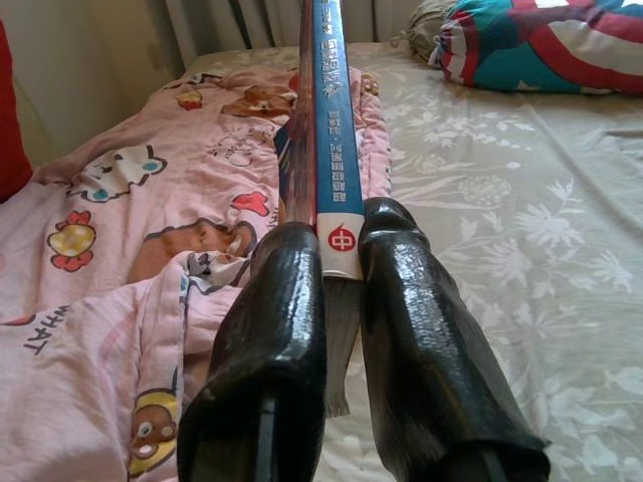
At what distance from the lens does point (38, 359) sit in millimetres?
408

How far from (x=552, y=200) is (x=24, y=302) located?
776 mm

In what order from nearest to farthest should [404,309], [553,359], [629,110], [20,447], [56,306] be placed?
[404,309] < [20,447] < [553,359] < [56,306] < [629,110]

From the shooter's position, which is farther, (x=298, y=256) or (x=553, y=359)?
(x=553, y=359)

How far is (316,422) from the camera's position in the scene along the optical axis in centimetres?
6.4

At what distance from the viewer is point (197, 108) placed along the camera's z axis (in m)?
0.965

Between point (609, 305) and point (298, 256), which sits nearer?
point (298, 256)

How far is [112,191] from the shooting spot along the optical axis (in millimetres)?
713

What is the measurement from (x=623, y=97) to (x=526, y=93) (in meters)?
0.190

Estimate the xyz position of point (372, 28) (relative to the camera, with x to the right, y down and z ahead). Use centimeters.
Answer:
(18.0, -69.1, 131.5)

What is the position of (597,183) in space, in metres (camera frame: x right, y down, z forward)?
(0.461, -0.091, 0.654)

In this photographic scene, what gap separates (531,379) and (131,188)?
2.217 ft

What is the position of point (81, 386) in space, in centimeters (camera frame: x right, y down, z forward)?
(-22.5, 14.1, 38.3)

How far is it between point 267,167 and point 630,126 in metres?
0.711

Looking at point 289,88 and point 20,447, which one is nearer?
point 20,447

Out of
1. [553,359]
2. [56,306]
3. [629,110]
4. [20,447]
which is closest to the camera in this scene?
[20,447]

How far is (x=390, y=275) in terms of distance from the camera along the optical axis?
0.226 ft

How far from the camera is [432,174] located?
71.8cm

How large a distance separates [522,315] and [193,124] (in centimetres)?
76.4

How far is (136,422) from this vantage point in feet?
1.237

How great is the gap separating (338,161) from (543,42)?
0.967 m

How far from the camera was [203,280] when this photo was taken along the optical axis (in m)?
0.500

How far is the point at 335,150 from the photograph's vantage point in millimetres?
103
